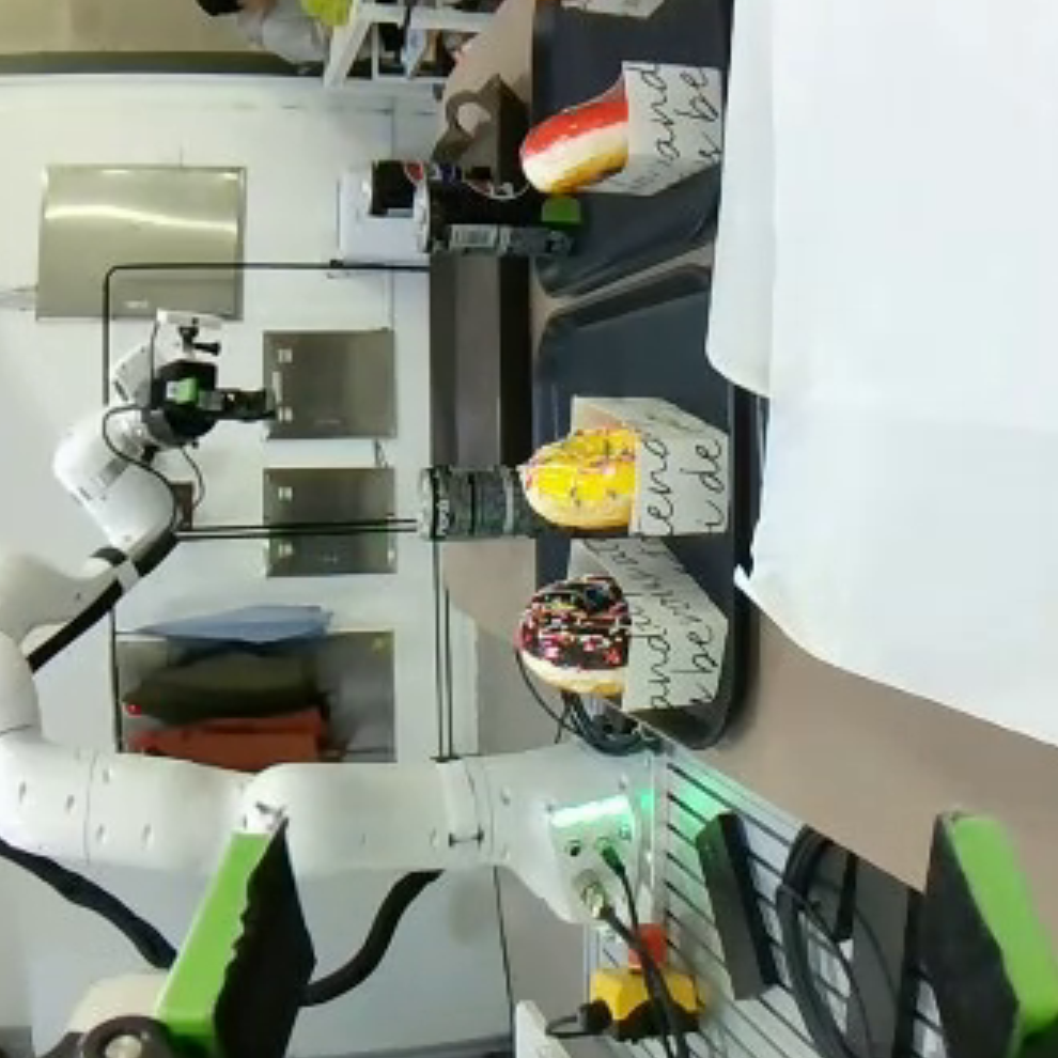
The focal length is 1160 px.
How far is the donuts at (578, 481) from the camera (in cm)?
57.4
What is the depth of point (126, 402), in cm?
125.6
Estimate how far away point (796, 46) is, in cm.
45.8
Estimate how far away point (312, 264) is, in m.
3.701
